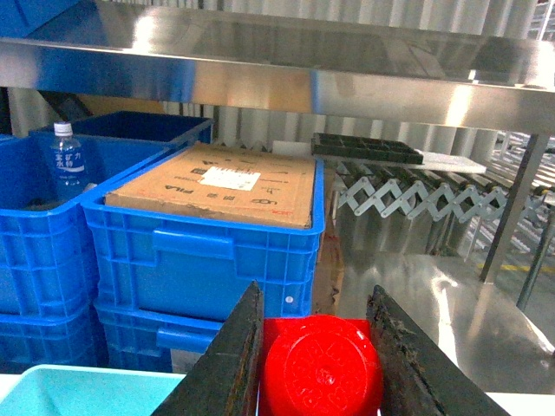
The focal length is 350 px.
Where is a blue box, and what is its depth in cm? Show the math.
Location: (166, 263)
Edges: (99, 268), (319, 237)
Size in pixels = √((319 - 99)² + (268 - 237)²) = 222 px
True size ≈ 30.7 cm
Depth = focal length · true size / size in pixels = 350 · 30.7 / 222 = 48.4 cm
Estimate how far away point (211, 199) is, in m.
0.54
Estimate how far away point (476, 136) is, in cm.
197.7
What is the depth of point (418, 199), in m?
1.42
